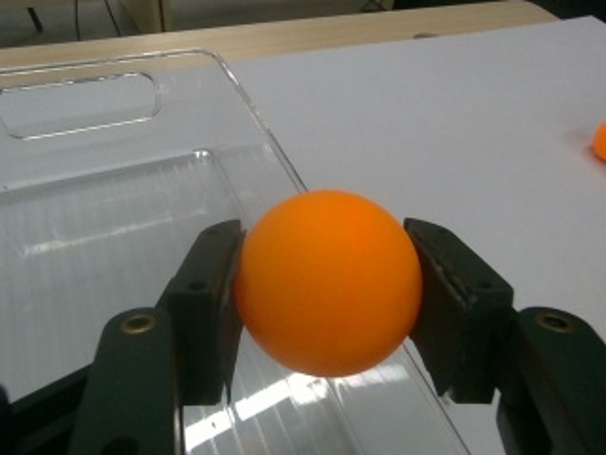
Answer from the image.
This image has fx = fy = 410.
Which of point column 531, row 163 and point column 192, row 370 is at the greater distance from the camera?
point column 531, row 163
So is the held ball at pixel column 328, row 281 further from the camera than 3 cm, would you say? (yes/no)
Yes.
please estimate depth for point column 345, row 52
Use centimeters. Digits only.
40.9
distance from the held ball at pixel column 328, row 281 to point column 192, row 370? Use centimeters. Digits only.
3.0
